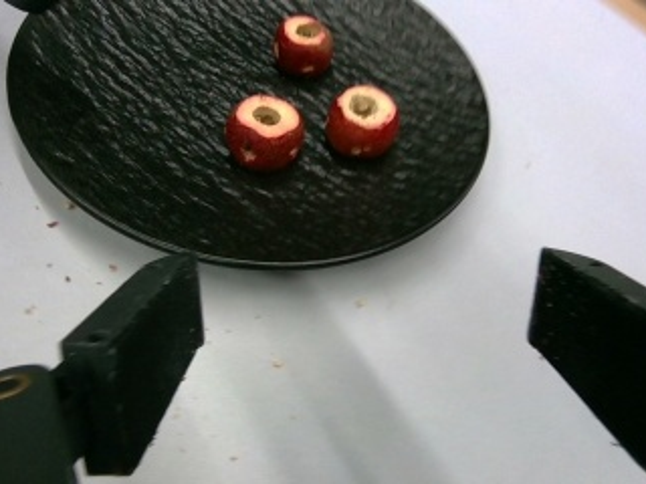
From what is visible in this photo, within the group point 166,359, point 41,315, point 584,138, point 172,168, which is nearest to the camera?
point 166,359

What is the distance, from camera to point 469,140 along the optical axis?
0.644ft

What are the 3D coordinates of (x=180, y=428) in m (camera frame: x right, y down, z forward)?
(-0.044, 0.058, 0.135)

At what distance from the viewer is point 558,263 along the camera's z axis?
0.09m

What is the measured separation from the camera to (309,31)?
210 mm

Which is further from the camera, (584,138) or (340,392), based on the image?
(584,138)

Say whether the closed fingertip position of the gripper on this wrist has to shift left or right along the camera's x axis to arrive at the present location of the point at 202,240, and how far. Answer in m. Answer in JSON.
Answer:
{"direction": "left", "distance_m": 0.050}

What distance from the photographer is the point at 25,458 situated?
0.155 ft

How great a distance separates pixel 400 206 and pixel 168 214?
8.7 centimetres

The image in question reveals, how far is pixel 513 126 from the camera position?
0.791 feet

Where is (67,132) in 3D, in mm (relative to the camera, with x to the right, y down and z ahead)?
(-95, -41, 163)

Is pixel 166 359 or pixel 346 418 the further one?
pixel 346 418

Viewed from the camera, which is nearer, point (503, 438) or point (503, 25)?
point (503, 438)

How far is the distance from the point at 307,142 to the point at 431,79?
3.07 inches

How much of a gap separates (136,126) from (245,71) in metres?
0.06

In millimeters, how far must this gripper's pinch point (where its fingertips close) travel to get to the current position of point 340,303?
57

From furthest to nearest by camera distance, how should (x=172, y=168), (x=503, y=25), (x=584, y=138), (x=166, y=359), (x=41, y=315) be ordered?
(x=503, y=25) → (x=584, y=138) → (x=172, y=168) → (x=41, y=315) → (x=166, y=359)

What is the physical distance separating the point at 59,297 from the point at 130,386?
101 millimetres

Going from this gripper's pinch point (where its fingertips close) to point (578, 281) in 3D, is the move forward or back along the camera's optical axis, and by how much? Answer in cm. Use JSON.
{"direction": "back", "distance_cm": 3.1}

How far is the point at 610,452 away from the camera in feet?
0.51

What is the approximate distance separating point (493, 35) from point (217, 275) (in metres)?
0.24

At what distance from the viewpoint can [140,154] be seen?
170 mm

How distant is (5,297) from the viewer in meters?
0.15

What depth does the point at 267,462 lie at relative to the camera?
0.14 meters

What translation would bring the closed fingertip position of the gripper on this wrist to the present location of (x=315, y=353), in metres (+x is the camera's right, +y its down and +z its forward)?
(-0.012, 0.031, 0.043)

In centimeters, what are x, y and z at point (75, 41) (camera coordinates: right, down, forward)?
(-10.7, -8.7, 18.8)

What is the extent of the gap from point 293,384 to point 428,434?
0.05 m
